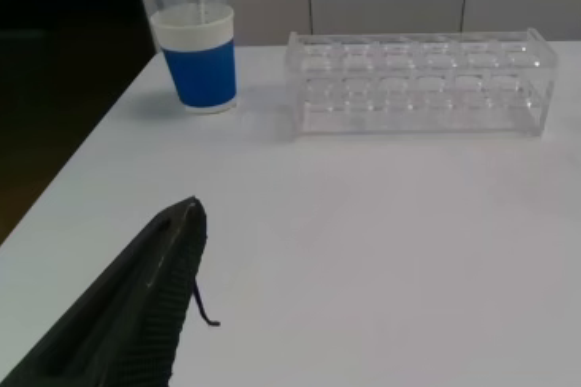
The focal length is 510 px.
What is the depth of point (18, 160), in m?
1.89
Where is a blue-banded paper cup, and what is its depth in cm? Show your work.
Pixel: (197, 45)
Edges: (191, 3), (196, 111)
Span in the image = √((196 - 191)² + (111 - 3)²) = 108 px
True span ≈ 10.2 cm
Depth = focal length · true span / span in the image = 510 · 10.2 / 108 = 48.2 cm
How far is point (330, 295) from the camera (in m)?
0.33
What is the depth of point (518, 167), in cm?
44.1
